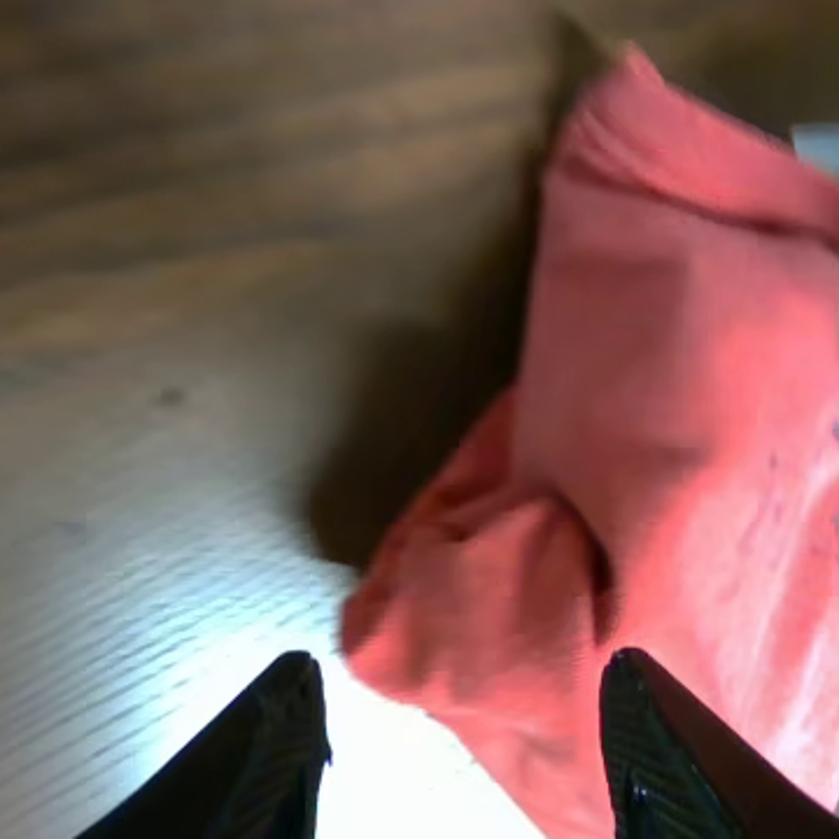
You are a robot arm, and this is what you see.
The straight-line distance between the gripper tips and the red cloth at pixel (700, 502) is 82 mm.
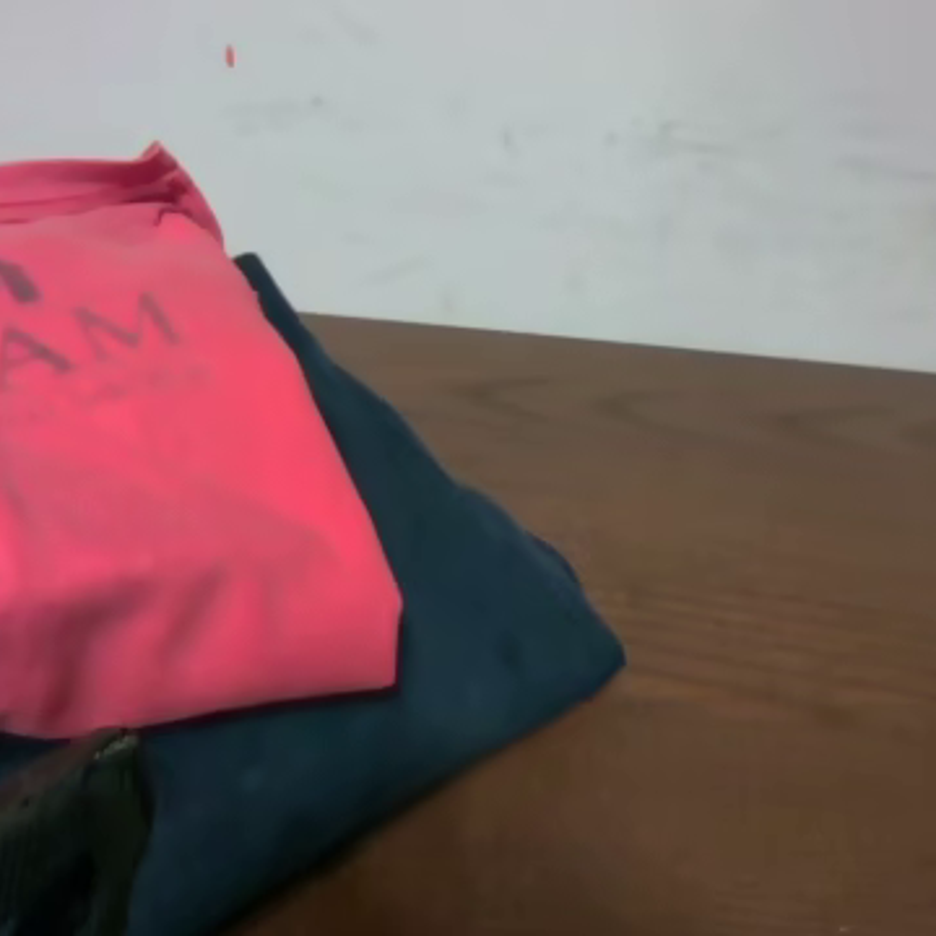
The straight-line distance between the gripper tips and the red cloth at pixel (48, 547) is 143 mm.
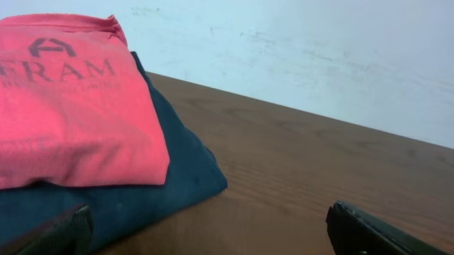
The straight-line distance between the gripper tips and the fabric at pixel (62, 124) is 144 mm.
